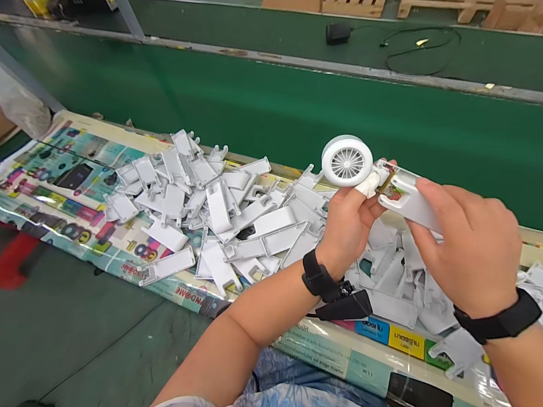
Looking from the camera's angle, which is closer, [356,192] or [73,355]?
[356,192]

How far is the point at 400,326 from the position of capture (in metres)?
0.37

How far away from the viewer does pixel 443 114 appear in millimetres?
667

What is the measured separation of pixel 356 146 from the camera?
0.26 meters

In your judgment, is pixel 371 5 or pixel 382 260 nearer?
pixel 382 260

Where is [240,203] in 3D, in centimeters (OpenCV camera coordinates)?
(-6.6, 0.1, 48.7)

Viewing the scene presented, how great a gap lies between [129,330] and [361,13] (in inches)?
117.66

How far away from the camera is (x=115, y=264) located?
18.18 inches

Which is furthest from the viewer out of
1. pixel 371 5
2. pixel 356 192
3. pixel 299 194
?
pixel 371 5

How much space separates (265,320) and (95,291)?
1.46 meters

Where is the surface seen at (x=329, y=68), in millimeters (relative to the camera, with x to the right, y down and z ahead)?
(185, -429, 729)

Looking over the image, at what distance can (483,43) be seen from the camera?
719 mm

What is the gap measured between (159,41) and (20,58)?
1.71 metres

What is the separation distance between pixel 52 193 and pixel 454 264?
31.31 inches

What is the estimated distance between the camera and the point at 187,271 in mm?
442

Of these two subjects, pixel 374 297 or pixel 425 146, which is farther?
pixel 425 146

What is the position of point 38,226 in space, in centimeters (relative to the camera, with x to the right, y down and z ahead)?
(-52.8, 5.2, 52.0)

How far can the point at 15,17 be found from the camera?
3.795ft

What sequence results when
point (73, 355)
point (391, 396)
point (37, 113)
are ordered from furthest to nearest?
point (73, 355), point (37, 113), point (391, 396)

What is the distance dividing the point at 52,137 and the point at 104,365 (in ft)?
3.21

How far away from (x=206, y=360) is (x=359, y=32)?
3.380 ft

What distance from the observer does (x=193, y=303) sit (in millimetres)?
413

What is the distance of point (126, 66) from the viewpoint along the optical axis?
1.35 metres
